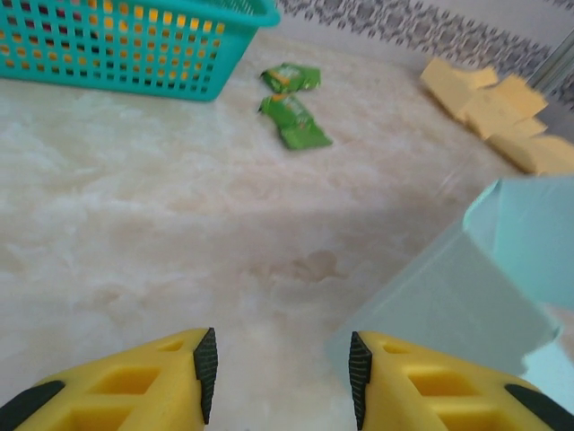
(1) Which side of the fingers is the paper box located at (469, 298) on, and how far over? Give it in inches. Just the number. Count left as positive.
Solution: -2.6
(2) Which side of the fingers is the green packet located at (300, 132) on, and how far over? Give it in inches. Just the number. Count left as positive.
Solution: -0.7
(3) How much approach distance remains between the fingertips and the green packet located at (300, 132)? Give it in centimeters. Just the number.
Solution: 30.4
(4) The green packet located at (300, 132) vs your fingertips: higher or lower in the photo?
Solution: higher
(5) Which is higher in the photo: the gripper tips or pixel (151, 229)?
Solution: pixel (151, 229)
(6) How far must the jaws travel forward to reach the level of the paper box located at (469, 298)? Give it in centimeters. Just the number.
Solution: 3.2
